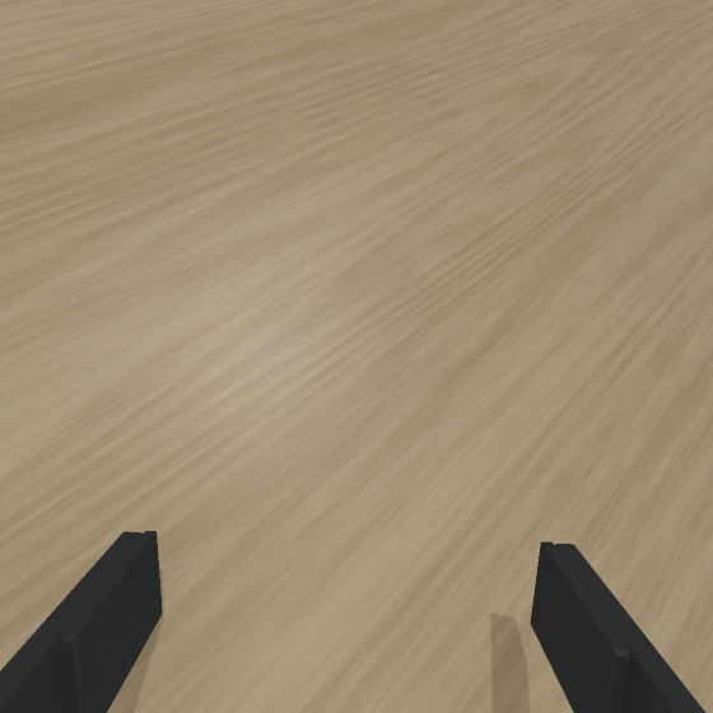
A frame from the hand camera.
* **the surface at column 172, row 178-the surface at column 452, row 536 closer to camera:** The surface at column 452, row 536.
* **camera-nearest of the surface at column 655, row 92 and the surface at column 529, row 512:** The surface at column 529, row 512.
* **est. distance the surface at column 452, row 536 to the surface at column 529, row 512:** 2 centimetres.
* **the surface at column 105, row 395 depth:** 9 centimetres.
* **the surface at column 420, row 208/the surface at column 535, row 429 farther from lens:** The surface at column 420, row 208.
